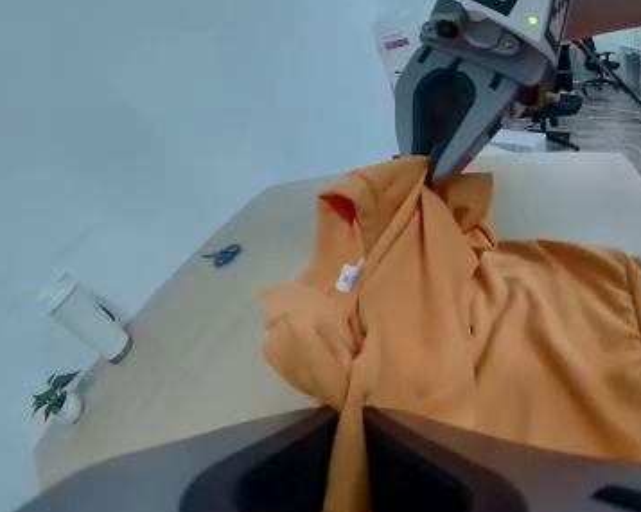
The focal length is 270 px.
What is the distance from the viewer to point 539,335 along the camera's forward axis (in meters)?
0.200

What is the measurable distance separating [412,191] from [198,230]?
683 millimetres

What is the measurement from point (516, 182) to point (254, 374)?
541 millimetres

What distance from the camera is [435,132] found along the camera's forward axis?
0.724ft

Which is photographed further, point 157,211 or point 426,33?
point 157,211

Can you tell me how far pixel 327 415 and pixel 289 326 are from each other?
0.144ft

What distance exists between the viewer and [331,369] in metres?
0.115

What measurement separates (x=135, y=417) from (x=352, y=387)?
1.347 ft

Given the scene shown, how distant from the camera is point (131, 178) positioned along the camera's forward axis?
0.589 metres

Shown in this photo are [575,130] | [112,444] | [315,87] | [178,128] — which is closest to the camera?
[112,444]

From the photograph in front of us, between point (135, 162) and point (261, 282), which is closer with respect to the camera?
point (261, 282)

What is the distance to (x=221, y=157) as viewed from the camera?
0.797 metres

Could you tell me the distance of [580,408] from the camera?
141 mm

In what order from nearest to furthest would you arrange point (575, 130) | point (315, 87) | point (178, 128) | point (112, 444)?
1. point (112, 444)
2. point (178, 128)
3. point (315, 87)
4. point (575, 130)

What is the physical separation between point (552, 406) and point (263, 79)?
114.9cm

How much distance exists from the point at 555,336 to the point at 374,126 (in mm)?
1720

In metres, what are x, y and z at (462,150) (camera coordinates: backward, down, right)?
(-0.184, -0.082, 0.105)

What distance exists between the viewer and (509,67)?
0.490 ft

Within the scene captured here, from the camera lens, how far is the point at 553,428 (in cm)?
14.1

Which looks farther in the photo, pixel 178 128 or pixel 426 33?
pixel 178 128

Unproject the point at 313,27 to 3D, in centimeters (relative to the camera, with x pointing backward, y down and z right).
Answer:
(-113.1, -111.5, -5.2)

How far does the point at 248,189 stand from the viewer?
2.894 ft

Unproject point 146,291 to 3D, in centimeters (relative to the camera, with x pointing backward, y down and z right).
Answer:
(-61.7, 8.3, -43.4)
